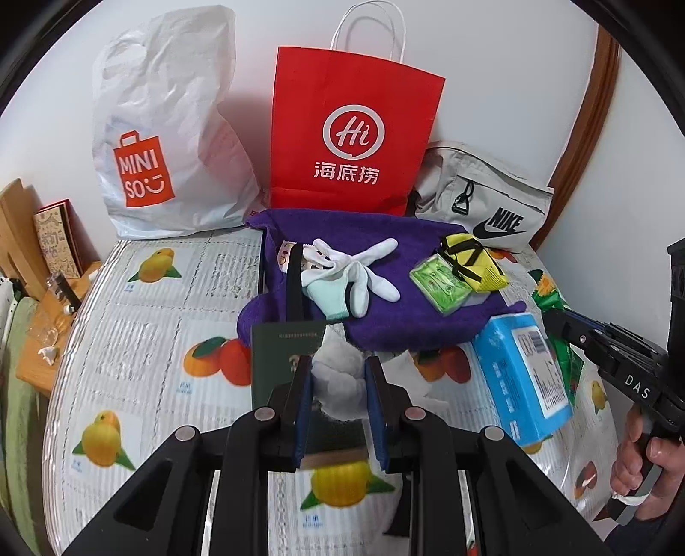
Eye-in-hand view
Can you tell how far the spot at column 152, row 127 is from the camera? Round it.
Approx. 0.19m.
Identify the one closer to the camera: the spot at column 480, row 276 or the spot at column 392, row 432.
The spot at column 392, row 432.
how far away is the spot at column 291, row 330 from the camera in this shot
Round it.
Approx. 0.21m.
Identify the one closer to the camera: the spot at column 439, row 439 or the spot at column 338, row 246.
The spot at column 439, row 439.
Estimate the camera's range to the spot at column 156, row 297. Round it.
Approx. 0.27m.
